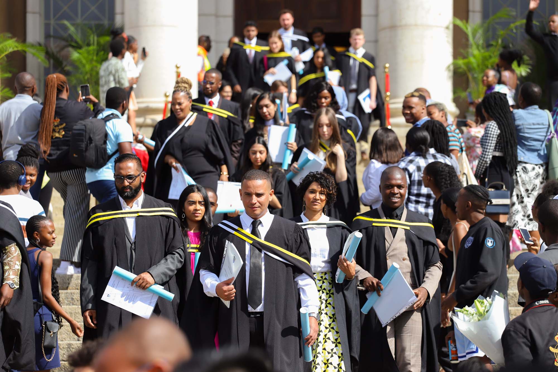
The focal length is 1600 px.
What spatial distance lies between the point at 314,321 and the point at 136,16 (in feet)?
49.4

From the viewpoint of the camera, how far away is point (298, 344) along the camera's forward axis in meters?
11.6

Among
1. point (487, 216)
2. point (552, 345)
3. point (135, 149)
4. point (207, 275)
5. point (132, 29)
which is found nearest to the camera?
point (552, 345)

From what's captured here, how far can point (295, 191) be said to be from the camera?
17.5m

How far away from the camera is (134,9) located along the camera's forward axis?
26031 millimetres

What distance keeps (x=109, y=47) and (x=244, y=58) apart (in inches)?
216

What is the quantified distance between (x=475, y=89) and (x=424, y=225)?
1716cm

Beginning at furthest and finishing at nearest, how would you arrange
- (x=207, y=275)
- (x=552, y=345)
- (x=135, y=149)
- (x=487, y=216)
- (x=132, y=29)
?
(x=132, y=29)
(x=135, y=149)
(x=487, y=216)
(x=207, y=275)
(x=552, y=345)

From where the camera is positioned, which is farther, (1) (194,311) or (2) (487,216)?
(2) (487,216)

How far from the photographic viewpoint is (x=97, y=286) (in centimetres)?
1245

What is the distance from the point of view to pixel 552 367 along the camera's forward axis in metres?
4.13

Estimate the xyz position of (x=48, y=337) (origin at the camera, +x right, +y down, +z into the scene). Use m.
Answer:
(-1.84, 1.21, 12.86)

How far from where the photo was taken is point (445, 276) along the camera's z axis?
49.8ft

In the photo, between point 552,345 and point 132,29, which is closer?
point 552,345

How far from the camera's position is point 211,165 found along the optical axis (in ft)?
58.2

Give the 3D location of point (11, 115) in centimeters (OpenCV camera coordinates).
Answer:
(-295, -78, 1770)

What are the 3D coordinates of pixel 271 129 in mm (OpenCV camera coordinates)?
(-82, -632, 17828)

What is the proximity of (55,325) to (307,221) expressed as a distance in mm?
2186

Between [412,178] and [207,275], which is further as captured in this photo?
[412,178]

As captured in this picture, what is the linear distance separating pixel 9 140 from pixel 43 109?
618 mm

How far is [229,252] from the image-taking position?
11227 mm

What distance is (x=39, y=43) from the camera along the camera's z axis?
1294 inches

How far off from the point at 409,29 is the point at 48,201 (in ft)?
30.5
